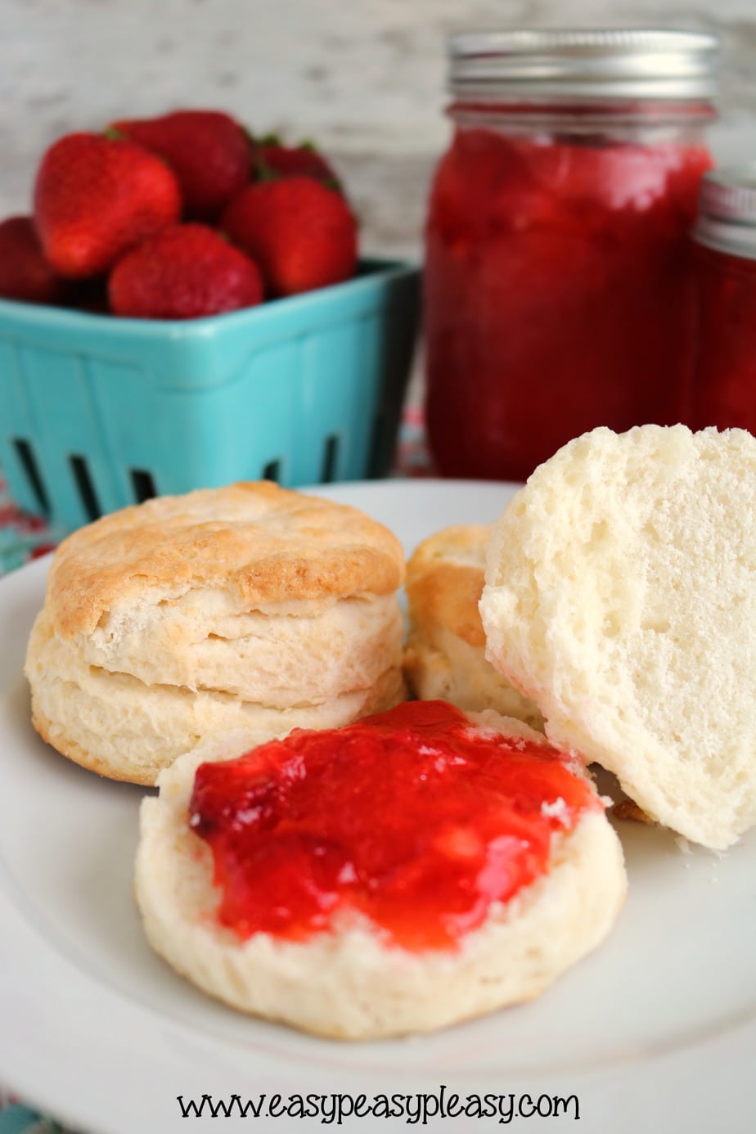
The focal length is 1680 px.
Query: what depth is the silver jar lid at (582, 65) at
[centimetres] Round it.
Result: 41 centimetres.
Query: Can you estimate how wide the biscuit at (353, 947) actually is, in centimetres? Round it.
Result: 8 centimetres.
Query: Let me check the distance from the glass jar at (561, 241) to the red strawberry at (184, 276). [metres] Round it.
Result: 0.10 metres.
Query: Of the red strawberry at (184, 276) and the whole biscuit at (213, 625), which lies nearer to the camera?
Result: The whole biscuit.
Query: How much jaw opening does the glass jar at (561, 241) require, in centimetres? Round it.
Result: 7 centimetres.
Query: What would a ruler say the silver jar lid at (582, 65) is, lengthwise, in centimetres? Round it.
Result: 7 centimetres.
